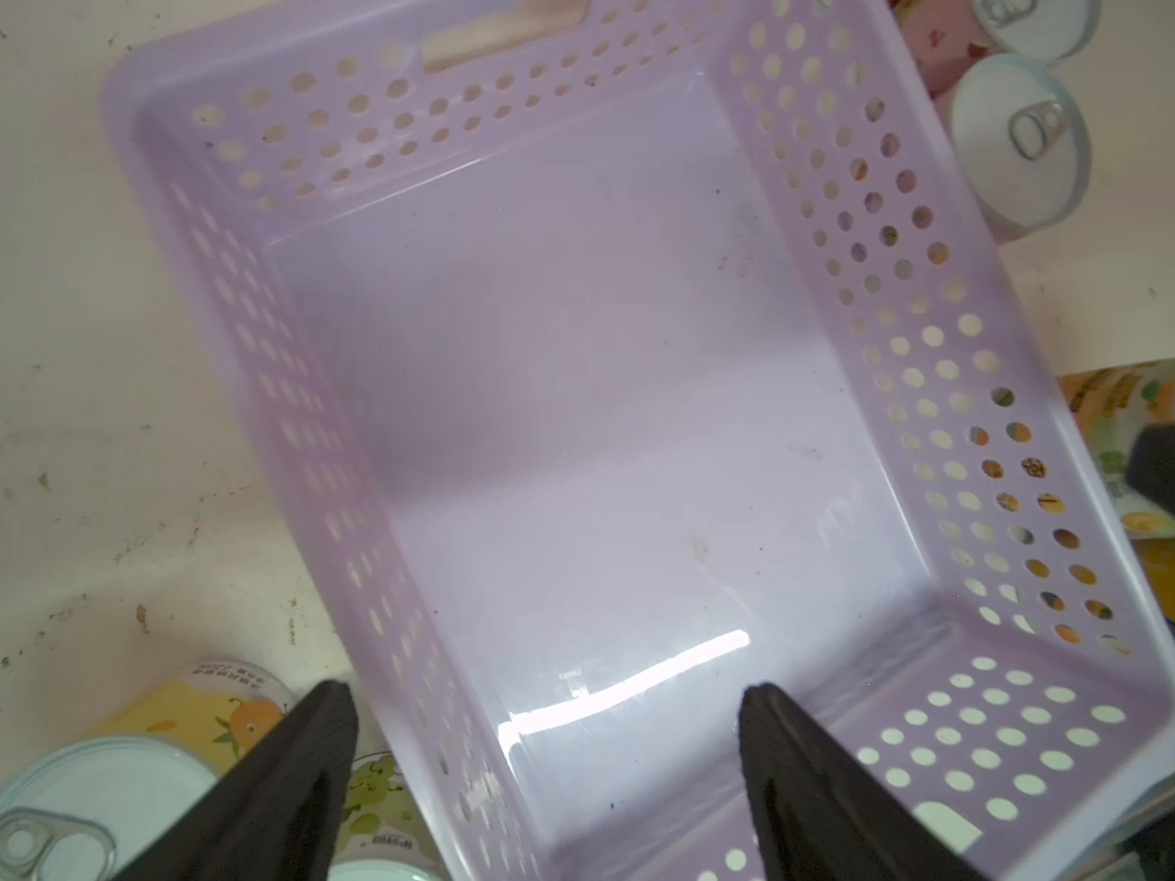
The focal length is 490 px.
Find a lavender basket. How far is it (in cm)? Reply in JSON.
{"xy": [335, 121], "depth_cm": 17.3}
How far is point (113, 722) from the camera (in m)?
0.15
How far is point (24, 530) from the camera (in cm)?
19.1
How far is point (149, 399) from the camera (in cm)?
20.1
